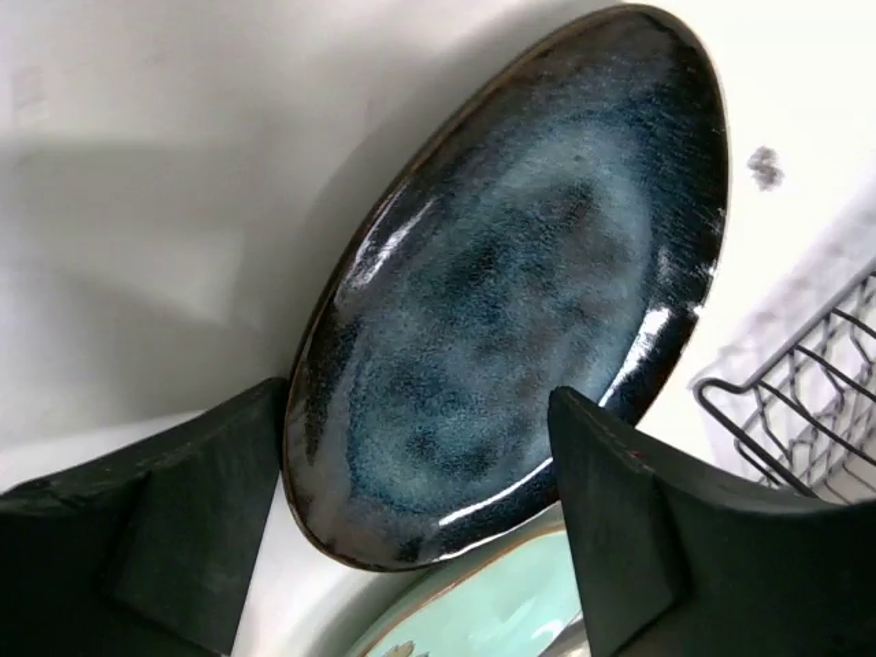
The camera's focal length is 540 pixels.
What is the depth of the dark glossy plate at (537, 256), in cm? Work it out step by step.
Real size ≈ 18.1 cm
Edge pixels: (300, 524), (718, 88)
Size in pixels = sqrt((718 - 300)^2 + (524 - 88)^2) = 604 px
Depth = focal length * real size / size in pixels = 540 * 18.1 / 604 = 16.2 cm
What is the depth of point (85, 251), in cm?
10.5
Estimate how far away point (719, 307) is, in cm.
25.9
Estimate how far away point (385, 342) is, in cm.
15.1
